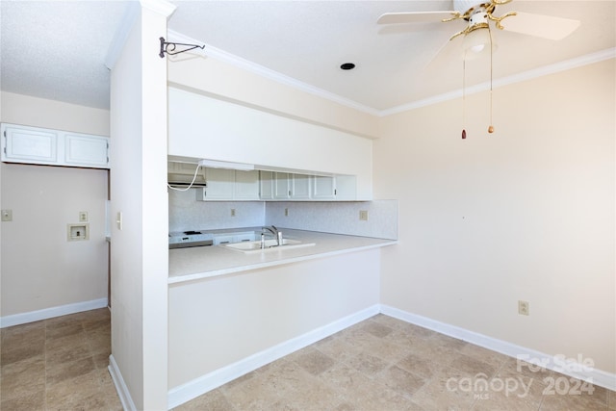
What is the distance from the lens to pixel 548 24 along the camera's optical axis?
53.2 inches

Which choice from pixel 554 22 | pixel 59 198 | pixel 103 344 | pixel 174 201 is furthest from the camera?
pixel 174 201

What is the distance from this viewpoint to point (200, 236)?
12.1 feet

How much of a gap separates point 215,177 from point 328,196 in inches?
63.7

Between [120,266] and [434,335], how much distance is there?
2.78 metres

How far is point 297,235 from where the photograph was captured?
12.5ft

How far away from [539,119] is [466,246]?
3.94 ft

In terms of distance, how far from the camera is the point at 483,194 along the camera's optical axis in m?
2.63

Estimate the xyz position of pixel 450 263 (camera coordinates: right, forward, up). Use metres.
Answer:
(1.39, 2.85, -0.56)

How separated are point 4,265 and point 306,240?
10.1 feet

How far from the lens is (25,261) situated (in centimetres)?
308

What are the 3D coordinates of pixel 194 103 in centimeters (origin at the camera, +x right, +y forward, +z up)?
(-76, 198, 69)

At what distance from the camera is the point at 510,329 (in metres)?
2.50

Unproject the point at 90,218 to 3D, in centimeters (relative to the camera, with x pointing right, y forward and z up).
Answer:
(-253, 342, -15)

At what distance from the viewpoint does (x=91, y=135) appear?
3.15 m

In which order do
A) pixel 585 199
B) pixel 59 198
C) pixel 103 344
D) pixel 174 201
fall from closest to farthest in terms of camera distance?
pixel 585 199 → pixel 103 344 → pixel 59 198 → pixel 174 201

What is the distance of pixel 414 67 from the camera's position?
2248 millimetres

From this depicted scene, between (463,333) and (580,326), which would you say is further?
(463,333)

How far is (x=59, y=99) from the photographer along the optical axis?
288 cm

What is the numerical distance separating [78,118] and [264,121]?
2.16 metres

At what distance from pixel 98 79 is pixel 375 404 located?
3211mm

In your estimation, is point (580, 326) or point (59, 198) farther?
point (59, 198)

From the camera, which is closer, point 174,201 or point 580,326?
point 580,326
